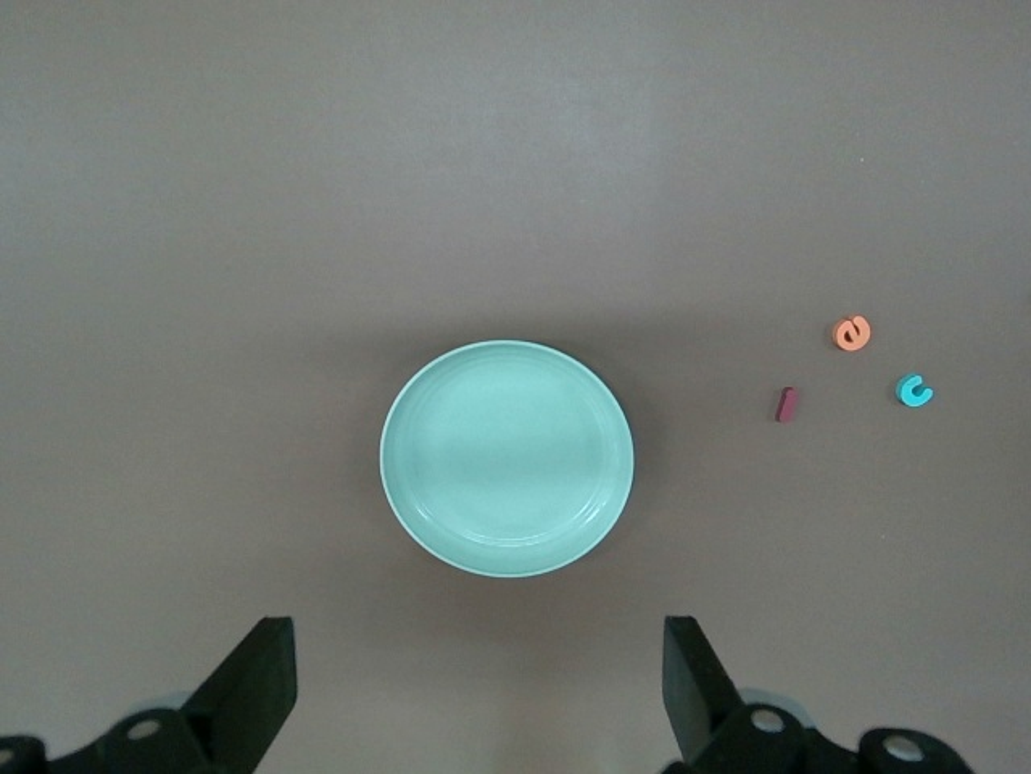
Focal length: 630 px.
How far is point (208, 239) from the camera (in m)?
0.468
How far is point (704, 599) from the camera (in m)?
0.542
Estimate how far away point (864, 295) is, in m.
0.469
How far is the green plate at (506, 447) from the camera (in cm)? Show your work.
Actual size ≈ 19.6 cm
Edges: (380, 458), (632, 458)
Apparent size = 632 - 380 = 252 px
Depth = focal length · actual size / apparent size = 630 · 19.6 / 252 = 49.0 cm
